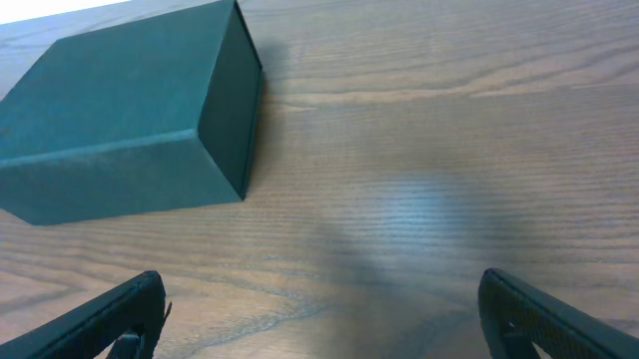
The box at (130,109) lies to the gripper's left.
The fingertips would draw level with the box at (130,109) after a forward move of 15.5 cm.
For the jaws to point directly at the box at (130,109), the camera frame direction is up.
